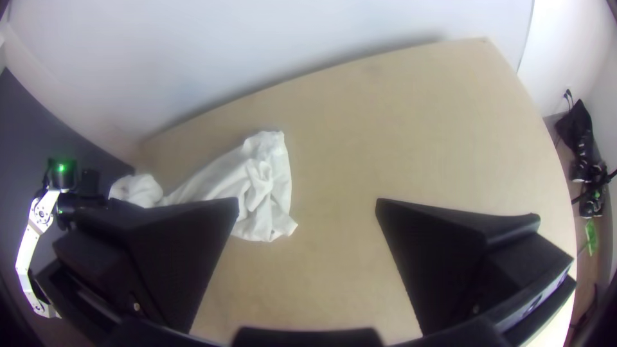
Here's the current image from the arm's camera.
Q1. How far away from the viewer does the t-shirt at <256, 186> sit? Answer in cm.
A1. Roughly 37.9 centimeters

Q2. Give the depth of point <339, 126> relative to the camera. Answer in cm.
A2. Roughly 39.1 centimeters

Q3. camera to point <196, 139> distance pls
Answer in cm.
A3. Roughly 56.5 centimeters

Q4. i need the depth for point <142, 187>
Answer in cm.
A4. Roughly 35.0 centimeters

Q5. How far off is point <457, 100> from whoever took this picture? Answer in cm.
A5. Roughly 31.5 centimeters

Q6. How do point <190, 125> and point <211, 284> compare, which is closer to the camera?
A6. Point <211, 284>

